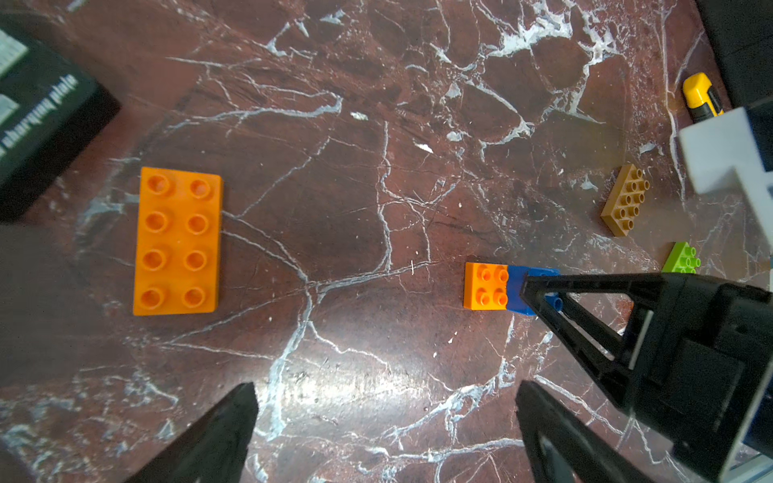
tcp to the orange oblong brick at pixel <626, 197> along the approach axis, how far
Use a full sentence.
The gripper's remaining advance to be level with the orange oblong brick at pixel <626, 197> is 18.8 centimetres.

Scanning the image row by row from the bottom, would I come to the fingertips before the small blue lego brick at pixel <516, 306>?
Yes.

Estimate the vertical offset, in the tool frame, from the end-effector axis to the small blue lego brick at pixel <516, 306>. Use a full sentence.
For the arm to point straight at the small blue lego brick at pixel <516, 306>, its up/down shift in the tool frame is 4.2 centimetres down.

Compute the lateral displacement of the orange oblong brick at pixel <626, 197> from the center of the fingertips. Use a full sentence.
To be in line with the orange oblong brick at pixel <626, 197>, the fingertips should slide 23.4 centimetres to the right.

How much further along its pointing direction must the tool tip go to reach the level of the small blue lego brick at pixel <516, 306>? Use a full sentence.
The remaining forward travel before the fingers are even with the small blue lego brick at pixel <516, 306> is 9.5 centimetres.

